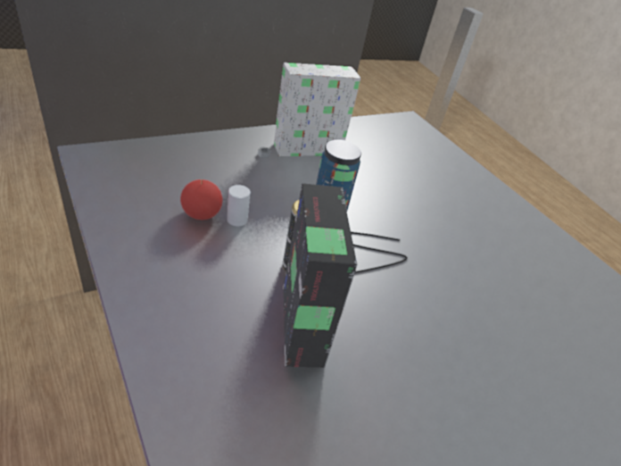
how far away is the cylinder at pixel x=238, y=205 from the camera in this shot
around 853 mm

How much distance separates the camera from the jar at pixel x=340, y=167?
around 868 mm

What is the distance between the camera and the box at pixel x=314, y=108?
around 1040 mm

